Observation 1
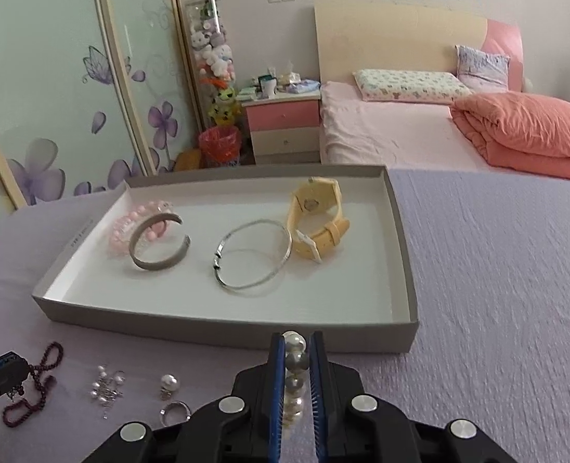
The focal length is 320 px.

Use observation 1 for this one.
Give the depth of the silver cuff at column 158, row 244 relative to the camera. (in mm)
The camera is 315 millimetres from the silver cuff at column 158, row 244.
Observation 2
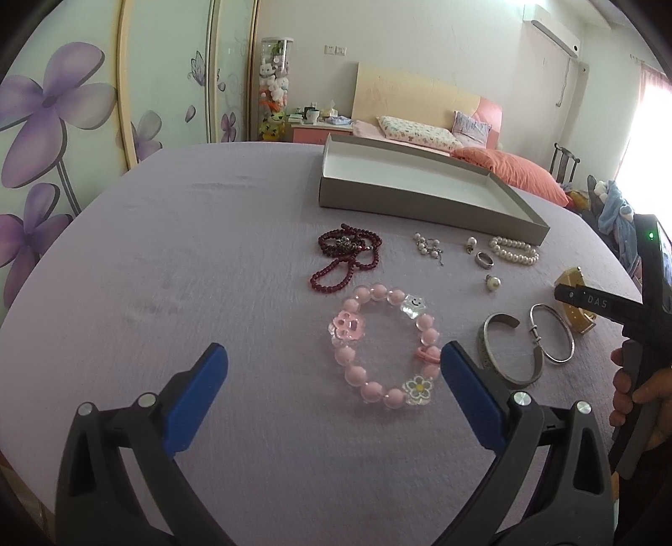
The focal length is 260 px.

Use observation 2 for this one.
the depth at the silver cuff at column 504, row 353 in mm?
The silver cuff at column 504, row 353 sits about 162 millimetres away.
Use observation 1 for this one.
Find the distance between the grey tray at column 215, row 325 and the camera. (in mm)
191 millimetres or so.
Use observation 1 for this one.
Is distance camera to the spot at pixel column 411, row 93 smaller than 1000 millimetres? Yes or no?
no
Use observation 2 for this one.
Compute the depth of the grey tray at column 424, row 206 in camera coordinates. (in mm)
The grey tray at column 424, row 206 sits about 264 millimetres away.
